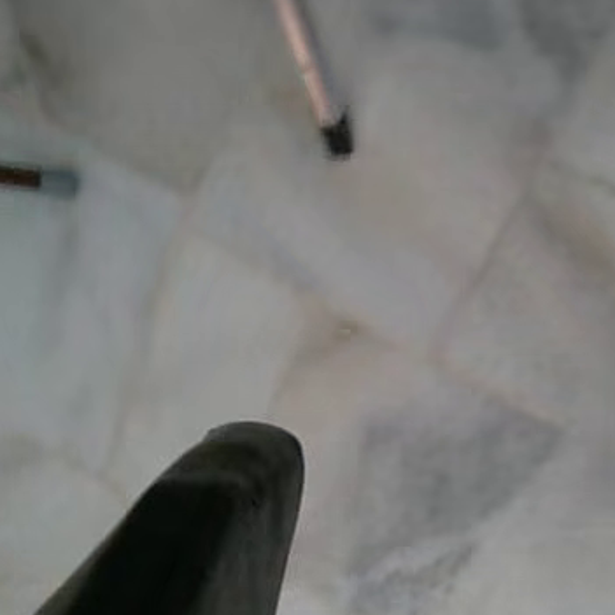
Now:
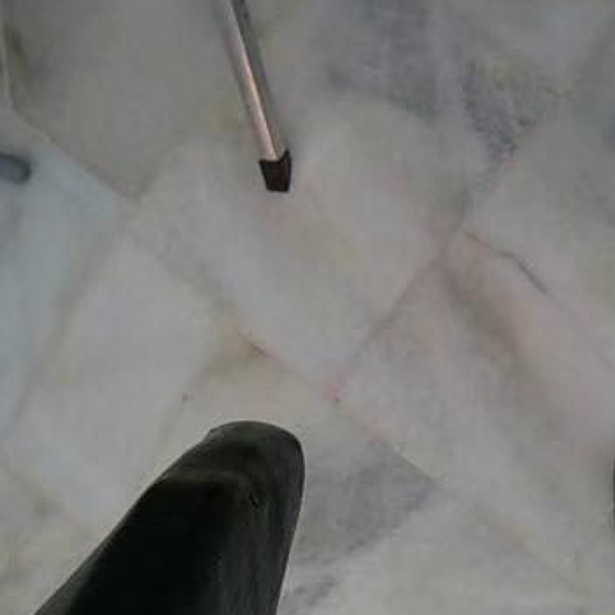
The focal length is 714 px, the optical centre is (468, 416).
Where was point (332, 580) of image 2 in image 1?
[470, 546]
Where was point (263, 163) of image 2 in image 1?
[322, 130]
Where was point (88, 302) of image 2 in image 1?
[166, 308]
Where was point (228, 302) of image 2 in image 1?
[311, 282]
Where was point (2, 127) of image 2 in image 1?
[40, 141]
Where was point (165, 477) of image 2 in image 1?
on the gripper
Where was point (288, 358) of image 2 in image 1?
[384, 329]
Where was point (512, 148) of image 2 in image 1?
[584, 65]
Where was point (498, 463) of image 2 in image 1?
out of view
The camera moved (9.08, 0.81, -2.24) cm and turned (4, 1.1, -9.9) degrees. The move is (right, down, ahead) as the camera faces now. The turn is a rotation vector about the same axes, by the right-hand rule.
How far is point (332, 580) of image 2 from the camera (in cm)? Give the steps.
In image 1: (470, 546)
Lens distortion: small
Without the rotation = (470, 546) rotated by (-4, -1.1, 9.9) degrees = (429, 595)
Parallax in x = 429 − 332 = 97 px
Pixels from centre = 429 − 468 = -39 px
Depth = (focal length × move right − pixels from centre × move ahead) ÷ parallax = (714 × 9.08 − (-39) × (-2.24)) ÷ 97 = (6483.12 − 87.36) ÷ 97 = 6395.76 ÷ 97 = 65.9 cm
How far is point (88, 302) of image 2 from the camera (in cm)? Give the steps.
In image 1: (166, 308)
Lens distortion: small
Without the rotation = (166, 308) rotated by (-4, -1.1, 9.9) degrees = (172, 306)
Parallax in x = 172 − 88 = 84 px
Pixels from centre = 172 − 468 = -296 px
Depth = (focal length × move right − pixels from centre × move ahead) ÷ parallax = (714 × 9.08 − (-296) × (-2.24)) ÷ 84 = (6483.12 − 663.04) ÷ 84 = 5820.08 ÷ 84 = 69.3 cm
